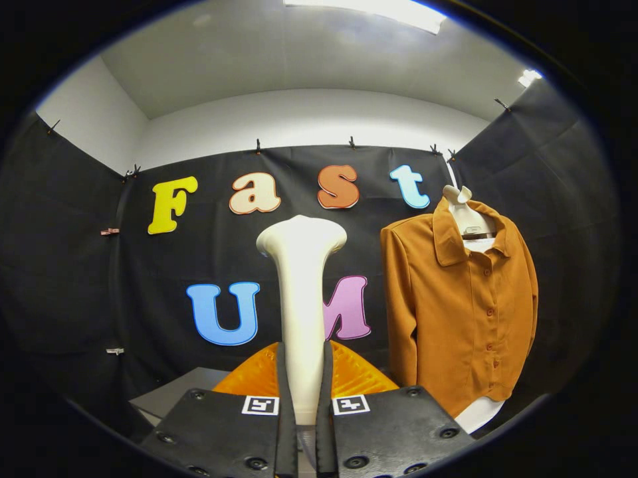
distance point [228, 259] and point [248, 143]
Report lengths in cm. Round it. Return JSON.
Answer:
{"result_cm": 80}
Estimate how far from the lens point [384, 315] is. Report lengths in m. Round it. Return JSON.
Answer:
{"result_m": 0.84}
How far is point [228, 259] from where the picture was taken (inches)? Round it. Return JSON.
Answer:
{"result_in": 34}
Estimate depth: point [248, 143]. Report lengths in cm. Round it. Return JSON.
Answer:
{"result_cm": 112}
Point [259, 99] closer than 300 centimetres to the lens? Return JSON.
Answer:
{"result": true}
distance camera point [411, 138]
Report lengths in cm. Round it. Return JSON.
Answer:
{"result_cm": 128}
